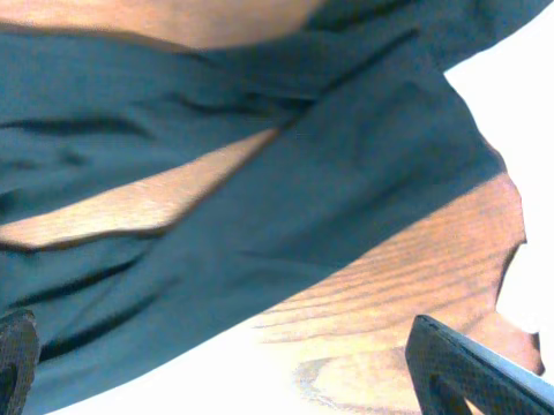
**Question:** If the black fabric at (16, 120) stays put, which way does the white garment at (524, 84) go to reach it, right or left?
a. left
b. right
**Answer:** a

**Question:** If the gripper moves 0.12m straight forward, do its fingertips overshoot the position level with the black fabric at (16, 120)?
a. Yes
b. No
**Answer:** b

